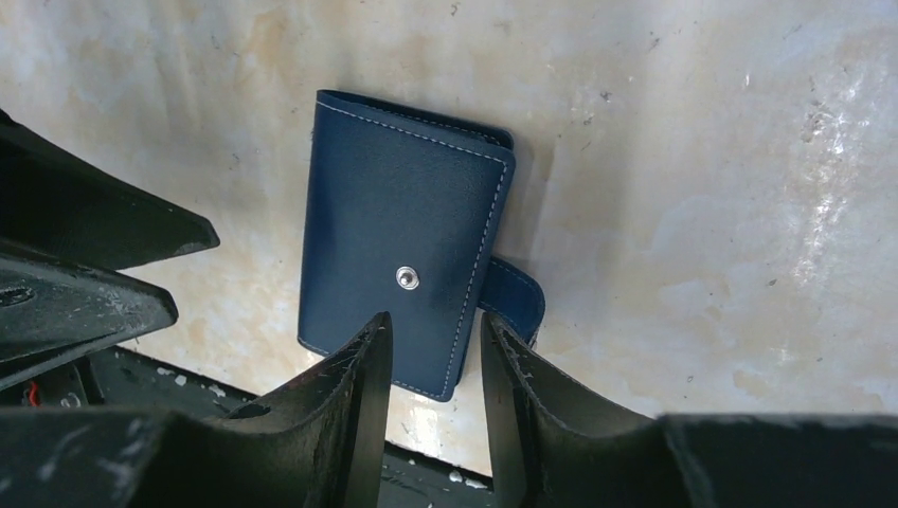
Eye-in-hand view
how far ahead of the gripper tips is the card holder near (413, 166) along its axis 38 millimetres
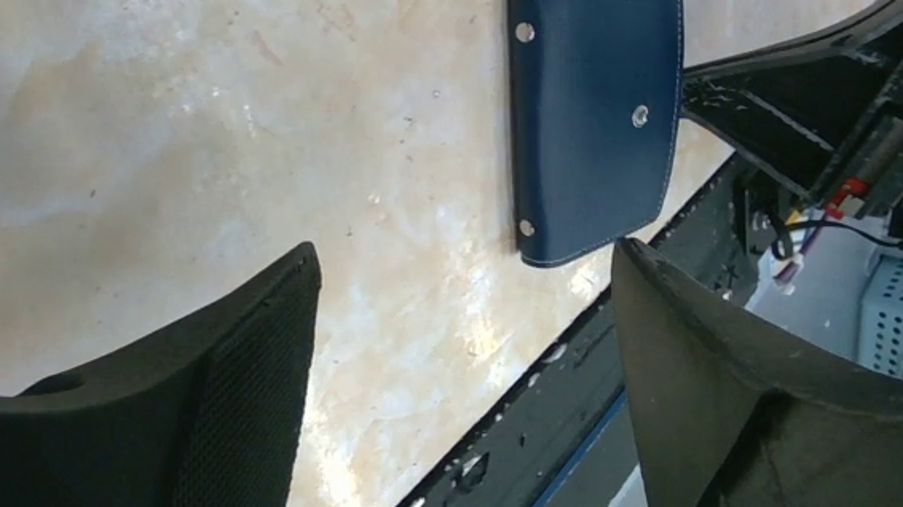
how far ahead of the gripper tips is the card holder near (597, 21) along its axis 120 millimetres
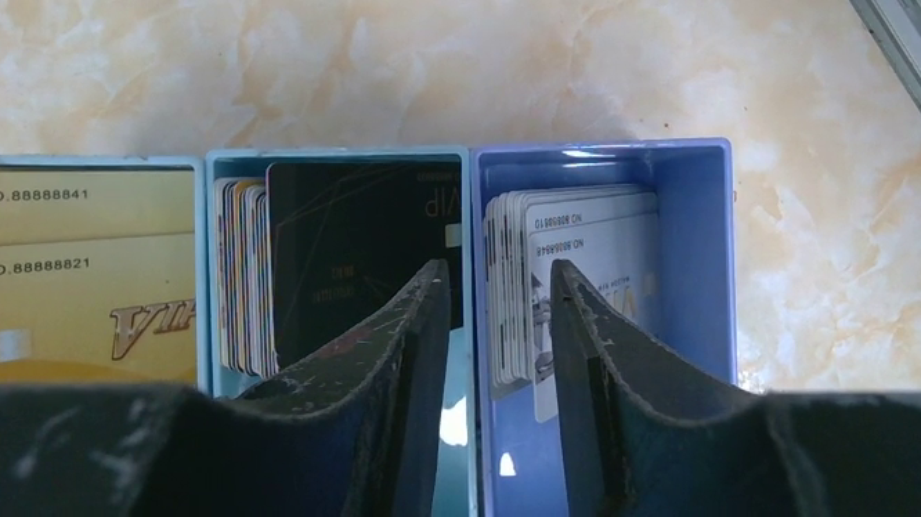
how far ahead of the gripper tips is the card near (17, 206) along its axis 25 millimetres
